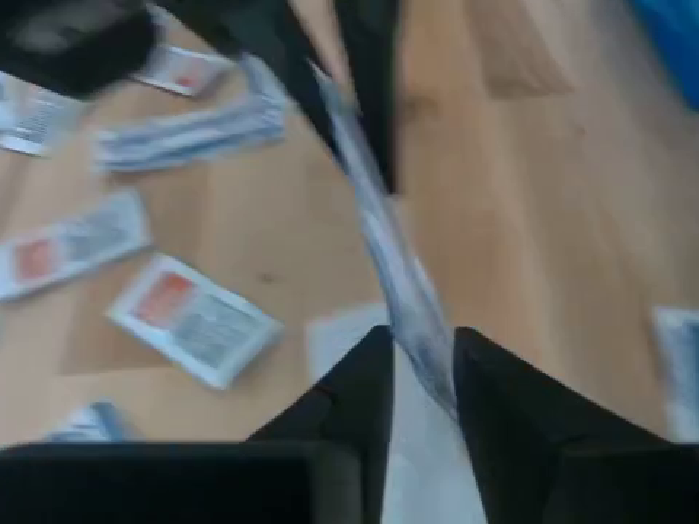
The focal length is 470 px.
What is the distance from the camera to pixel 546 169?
0.188 m

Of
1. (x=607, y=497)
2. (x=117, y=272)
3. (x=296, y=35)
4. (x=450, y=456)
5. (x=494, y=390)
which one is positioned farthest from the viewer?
(x=117, y=272)

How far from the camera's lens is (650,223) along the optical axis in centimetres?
16.8

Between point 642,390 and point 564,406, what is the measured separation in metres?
0.096

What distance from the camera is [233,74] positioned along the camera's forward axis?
0.252m

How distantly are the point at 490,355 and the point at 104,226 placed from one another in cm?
18.2

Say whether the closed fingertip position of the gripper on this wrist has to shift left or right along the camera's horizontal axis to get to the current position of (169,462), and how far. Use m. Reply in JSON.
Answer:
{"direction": "left", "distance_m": 0.031}

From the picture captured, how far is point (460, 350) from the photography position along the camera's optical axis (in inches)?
3.75

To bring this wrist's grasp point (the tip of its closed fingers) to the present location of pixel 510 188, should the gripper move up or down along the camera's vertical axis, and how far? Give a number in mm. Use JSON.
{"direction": "up", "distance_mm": 49}

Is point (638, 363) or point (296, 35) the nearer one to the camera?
point (296, 35)

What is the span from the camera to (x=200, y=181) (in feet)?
0.705

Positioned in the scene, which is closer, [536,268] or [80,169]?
[536,268]

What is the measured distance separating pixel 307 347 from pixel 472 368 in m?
0.087

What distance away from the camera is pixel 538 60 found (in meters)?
0.222

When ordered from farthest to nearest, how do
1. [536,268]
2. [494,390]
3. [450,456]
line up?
[536,268] → [450,456] → [494,390]

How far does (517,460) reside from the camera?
6.8cm

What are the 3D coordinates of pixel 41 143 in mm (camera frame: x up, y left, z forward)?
(59, 152, 245)

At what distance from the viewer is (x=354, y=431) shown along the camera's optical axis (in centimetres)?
6.2

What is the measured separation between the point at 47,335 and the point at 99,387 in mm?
35

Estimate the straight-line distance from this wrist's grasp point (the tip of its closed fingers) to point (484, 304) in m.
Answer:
0.062

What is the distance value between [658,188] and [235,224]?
0.168m

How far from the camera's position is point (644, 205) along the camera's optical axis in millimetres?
172

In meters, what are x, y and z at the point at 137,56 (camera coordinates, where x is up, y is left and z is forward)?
(0.062, 0.063, 0.147)

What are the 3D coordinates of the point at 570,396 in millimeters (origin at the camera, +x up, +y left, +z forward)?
(-20, -33, 69)

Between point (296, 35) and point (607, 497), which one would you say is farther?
point (296, 35)

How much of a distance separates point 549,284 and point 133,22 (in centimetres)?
15.5

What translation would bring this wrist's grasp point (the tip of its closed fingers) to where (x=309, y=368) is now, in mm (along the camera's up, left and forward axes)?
(-17, 31, 53)
